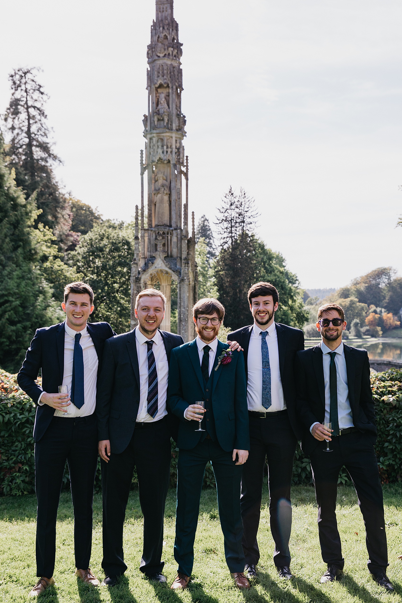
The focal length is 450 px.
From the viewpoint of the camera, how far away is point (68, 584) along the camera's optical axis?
4164mm

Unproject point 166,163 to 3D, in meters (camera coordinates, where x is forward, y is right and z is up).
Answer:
(17.95, -1.36, 5.48)

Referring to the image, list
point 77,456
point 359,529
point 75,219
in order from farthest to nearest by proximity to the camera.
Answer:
1. point 75,219
2. point 359,529
3. point 77,456

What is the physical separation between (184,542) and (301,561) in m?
1.32

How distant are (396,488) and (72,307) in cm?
571

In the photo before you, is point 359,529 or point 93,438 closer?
point 93,438

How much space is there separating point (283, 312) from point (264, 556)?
115ft

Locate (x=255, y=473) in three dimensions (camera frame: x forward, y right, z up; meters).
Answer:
(4.45, 0.54, -1.69)

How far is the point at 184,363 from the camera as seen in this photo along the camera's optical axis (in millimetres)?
4285

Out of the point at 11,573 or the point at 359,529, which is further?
the point at 359,529

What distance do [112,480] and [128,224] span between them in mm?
37070

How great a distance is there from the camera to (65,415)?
13.8 feet

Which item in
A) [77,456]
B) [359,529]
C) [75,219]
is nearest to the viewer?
[77,456]

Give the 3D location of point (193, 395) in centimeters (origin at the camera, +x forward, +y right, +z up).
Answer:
(423, -7, -88)

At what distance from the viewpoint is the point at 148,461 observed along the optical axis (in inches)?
166

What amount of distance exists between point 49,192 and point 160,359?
1121 inches

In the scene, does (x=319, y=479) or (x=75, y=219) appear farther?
(x=75, y=219)

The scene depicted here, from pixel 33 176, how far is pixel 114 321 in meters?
11.0

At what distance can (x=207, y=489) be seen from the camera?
726 cm

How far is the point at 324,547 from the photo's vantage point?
4391 millimetres

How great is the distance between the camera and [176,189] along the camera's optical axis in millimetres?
17922

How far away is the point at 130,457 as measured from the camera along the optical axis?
4.28 m

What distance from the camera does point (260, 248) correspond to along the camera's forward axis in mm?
43094
